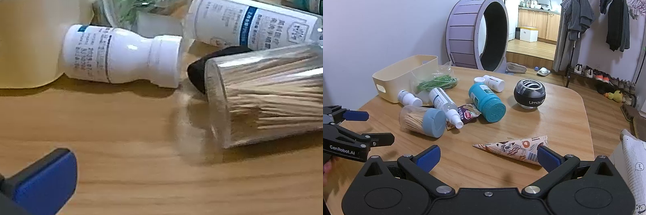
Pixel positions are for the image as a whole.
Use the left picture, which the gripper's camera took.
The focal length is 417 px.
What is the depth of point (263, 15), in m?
0.264
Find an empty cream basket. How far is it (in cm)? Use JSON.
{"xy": [35, 26], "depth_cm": 22.2}
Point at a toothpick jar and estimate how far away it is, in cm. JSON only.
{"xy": [287, 93], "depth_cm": 20.5}
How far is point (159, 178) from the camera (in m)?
0.200
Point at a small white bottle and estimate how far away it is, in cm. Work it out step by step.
Position in the image: (119, 59)
Edges: (118, 83), (124, 29)
Apparent size = √((124 − 118)² + (83 − 29)²) = 54 px
Actual size ≈ 3.2 cm
Distance = focal length × actual size / apparent size = 417 × 3.2 / 54 = 24.7 cm
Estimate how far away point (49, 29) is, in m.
0.230
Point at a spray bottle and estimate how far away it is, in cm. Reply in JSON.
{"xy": [253, 20], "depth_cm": 26.4}
